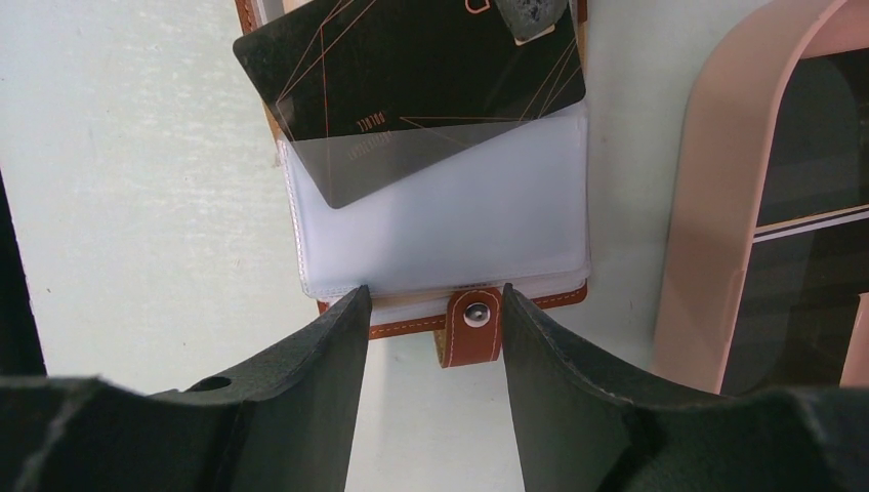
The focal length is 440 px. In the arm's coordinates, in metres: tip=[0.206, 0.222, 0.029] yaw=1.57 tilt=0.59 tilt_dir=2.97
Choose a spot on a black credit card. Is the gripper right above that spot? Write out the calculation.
Black credit card: at (410, 62)
Where the gripper would land: (433, 294)
Gap right in the picture: about -0.006 m
Gap up in the picture: about 0.073 m
Picture right, in the arm's axes = (cos(yaw), sin(yaw)) = (cos(1.57), sin(1.57)) = (0.001, 1.000)
Picture up, in the arm's axes = (-sin(yaw), cos(yaw)) = (-1.000, 0.001)
Move = gap right * picture right + gap up * picture up = -0.006 * (0.001, 1.000) + 0.073 * (-1.000, 0.001) = (-0.073, -0.006) m
Target = tip + move = (0.206, 0.222) + (-0.073, -0.006) = (0.133, 0.216) m
Length of the move = sqrt((-0.073)^2 + (-0.006)^2) = 0.073 m
Lined up (within 0.02 m)? 0.073 >= 0.02, so no
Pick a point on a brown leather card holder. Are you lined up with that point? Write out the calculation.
Brown leather card holder: at (478, 340)
Where the gripper would land: (433, 294)
Gap right in the picture: about 0.017 m
Gap up in the picture: about -0.020 m
Picture right, in the arm's axes = (cos(yaw), sin(yaw)) = (cos(1.57), sin(1.57)) = (0.001, 1.000)
Picture up, in the arm's axes = (-sin(yaw), cos(yaw)) = (-1.000, 0.001)
Move = gap right * picture right + gap up * picture up = 0.017 * (0.001, 1.000) + (-0.020) * (-1.000, 0.001) = (0.020, 0.017) m
Target = tip + move = (0.206, 0.222) + (0.020, 0.017) = (0.226, 0.239) m
Length of the move = sqrt(0.020^2 + 0.017^2) = 0.026 m
Lined up (within 0.02 m)? 0.026 >= 0.02, so no
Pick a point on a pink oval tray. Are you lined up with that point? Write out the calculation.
Pink oval tray: at (707, 205)
Where the gripper would land: (433, 294)
Gap right in the picture: about 0.090 m
Gap up in the picture: about 0.031 m
Picture right, in the arm's axes = (cos(yaw), sin(yaw)) = (cos(1.57), sin(1.57)) = (0.001, 1.000)
Picture up, in the arm's axes = (-sin(yaw), cos(yaw)) = (-1.000, 0.001)
Move = gap right * picture right + gap up * picture up = 0.090 * (0.001, 1.000) + 0.031 * (-1.000, 0.001) = (-0.031, 0.090) m
Target = tip + move = (0.206, 0.222) + (-0.031, 0.090) = (0.175, 0.312) m
Length of the move = sqrt((-0.031)^2 + 0.090^2) = 0.095 m
Lined up (within 0.02 m)? 0.095 >= 0.02, so no
